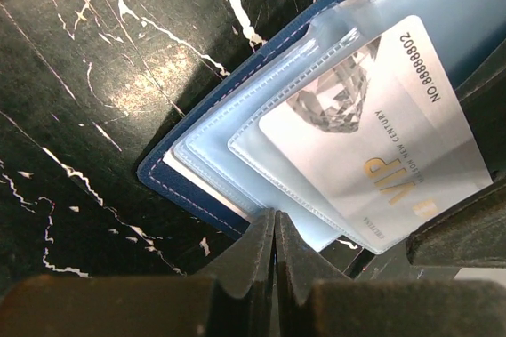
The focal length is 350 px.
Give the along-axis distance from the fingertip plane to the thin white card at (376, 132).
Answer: 0.7cm
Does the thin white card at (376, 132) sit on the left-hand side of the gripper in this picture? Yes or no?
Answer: No
